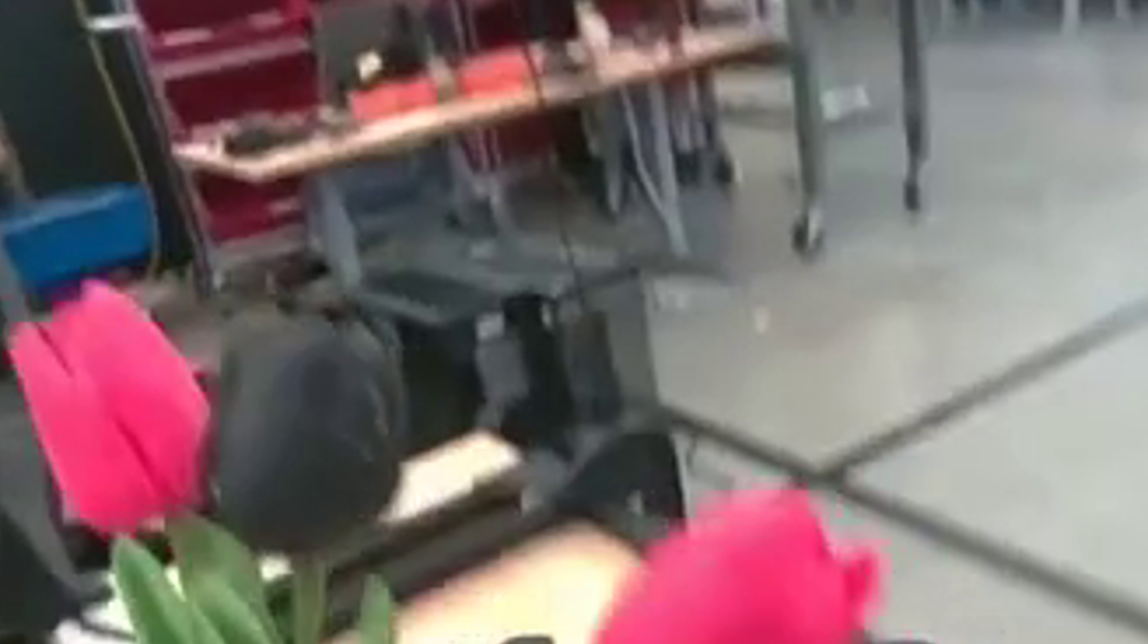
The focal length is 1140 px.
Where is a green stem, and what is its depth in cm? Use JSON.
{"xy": [306, 565], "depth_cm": 21.0}
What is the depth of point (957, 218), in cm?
391.1
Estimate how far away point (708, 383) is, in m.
3.041
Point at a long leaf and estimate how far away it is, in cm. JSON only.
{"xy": [159, 610], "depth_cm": 23.8}
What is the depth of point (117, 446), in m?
0.213
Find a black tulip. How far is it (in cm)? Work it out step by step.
Location: (306, 428)
Edge pixels: (306, 316), (306, 554)
Span in the image = 554 - 316 = 238 px
Physical span ~ 4.1 cm
Distance = focal length * physical span / span in the image = 1140 * 4.1 / 238 = 19.6 cm
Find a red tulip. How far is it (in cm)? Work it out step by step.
Location: (110, 386)
Edge pixels: (75, 300), (161, 515)
Span in the image = sqrt((161 - 75)**2 + (515 - 300)**2) = 232 px
Physical span ~ 4.4 cm
Distance = focal length * physical span / span in the image = 1140 * 4.4 / 232 = 21.6 cm
